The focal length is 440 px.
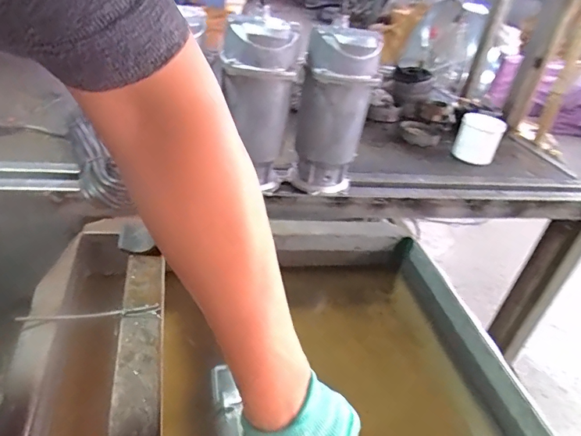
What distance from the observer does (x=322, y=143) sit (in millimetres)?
812

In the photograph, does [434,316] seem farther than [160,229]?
Yes

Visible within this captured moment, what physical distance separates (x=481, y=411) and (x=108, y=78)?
0.62m

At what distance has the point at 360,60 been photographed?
73.6 cm

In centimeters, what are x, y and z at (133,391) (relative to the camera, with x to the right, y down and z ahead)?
(-16.5, 18.1, 46.0)

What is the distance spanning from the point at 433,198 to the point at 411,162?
175 millimetres

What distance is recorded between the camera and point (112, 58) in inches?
10.26

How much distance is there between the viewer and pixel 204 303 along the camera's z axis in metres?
0.33

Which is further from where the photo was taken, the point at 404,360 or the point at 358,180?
the point at 358,180

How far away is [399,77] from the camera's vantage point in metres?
1.40

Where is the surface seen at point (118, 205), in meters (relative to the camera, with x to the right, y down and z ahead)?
(-0.275, -0.021, 0.702)

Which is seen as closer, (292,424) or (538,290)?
(292,424)

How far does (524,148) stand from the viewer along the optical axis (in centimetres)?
128.9

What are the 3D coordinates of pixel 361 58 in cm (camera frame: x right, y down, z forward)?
(11.8, -26.8, 73.7)

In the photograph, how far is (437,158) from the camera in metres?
1.14

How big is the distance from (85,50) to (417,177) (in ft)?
2.83

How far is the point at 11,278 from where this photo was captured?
1.86 metres

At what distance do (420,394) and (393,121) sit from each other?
0.85 metres

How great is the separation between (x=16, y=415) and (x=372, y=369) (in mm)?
508

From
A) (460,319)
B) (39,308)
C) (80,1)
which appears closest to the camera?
(80,1)

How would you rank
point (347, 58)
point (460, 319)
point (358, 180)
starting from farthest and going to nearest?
1. point (358, 180)
2. point (347, 58)
3. point (460, 319)

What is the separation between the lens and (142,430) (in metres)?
0.43

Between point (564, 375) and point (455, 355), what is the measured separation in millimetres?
1307
